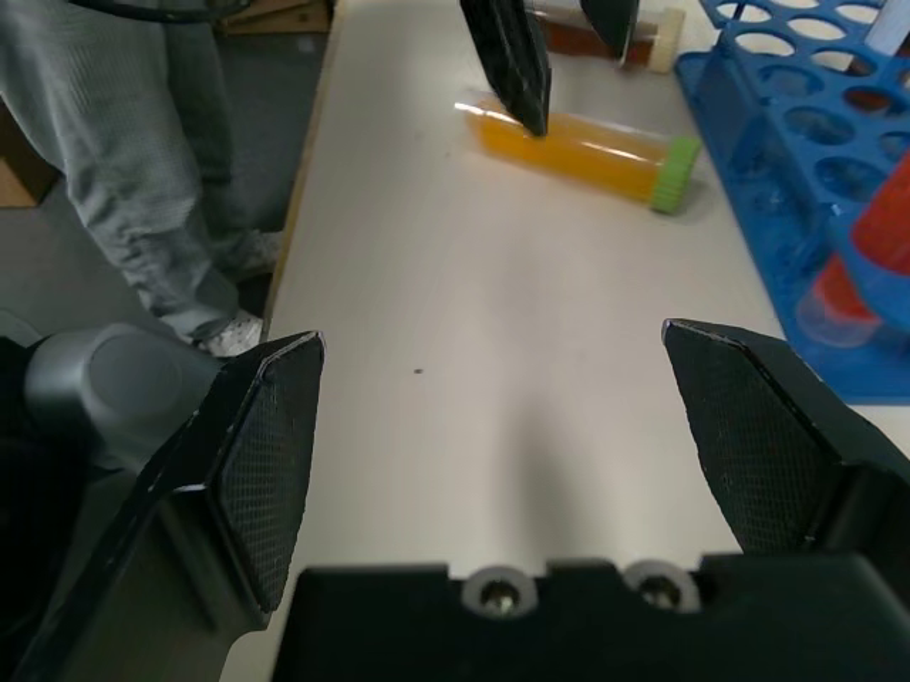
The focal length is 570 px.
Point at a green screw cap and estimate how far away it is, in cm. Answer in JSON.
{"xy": [684, 149], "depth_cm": 24.5}
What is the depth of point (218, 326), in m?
0.964
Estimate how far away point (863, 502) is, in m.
0.062
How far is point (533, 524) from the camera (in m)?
0.175
